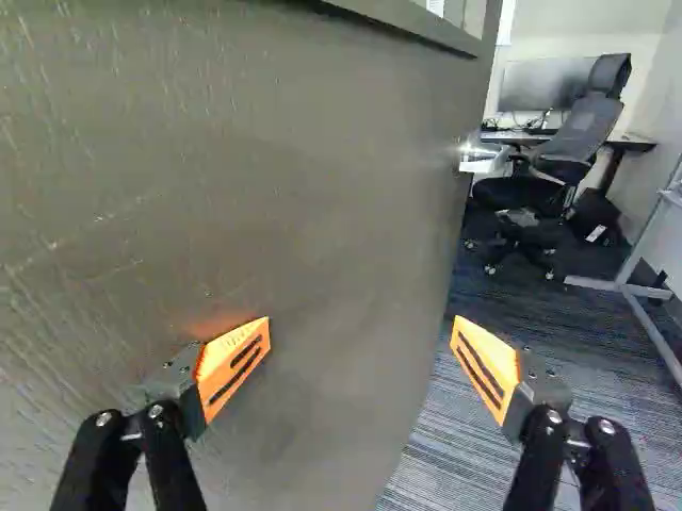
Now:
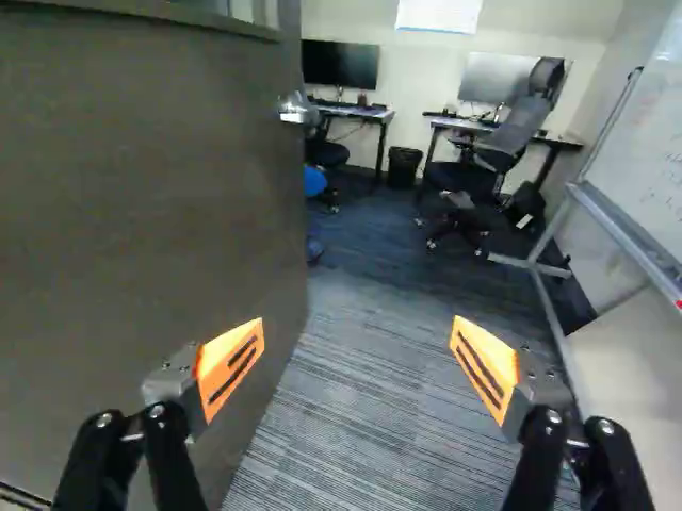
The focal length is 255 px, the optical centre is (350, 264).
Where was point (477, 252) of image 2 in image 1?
[549, 276]
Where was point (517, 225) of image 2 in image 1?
[587, 238]
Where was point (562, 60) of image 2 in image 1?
[628, 54]
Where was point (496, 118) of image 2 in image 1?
[544, 125]
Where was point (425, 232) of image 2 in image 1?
[480, 256]
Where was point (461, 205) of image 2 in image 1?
[522, 224]
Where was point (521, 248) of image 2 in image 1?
[599, 265]
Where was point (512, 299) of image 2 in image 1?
[607, 332]
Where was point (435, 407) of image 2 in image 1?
hidden
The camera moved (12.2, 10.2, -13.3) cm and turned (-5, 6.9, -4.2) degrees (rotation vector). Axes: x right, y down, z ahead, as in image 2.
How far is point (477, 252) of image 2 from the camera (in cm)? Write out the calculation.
Same point in image 1: (549, 276)
Lens distortion: small
Without the rotation = (549, 276) rotated by (5, -6.9, 4.2) degrees = (503, 266)
Parallax in x = 503 - 477 = 26 px
Pixels from centre = 503 - 350 = 153 px
Depth = (focal length * move right - pixels from centre * move ahead) / parallax = (255 * 12.2 - 153 * (-13.3)) / 26 = (3111 - (-2034.9)) / 26 = 5145.9 / 26 = 197.9 cm
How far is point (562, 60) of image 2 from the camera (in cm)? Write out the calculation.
Same point in image 1: (628, 54)
Lens distortion: too large to triangulate
Depth ~ 140.9 cm
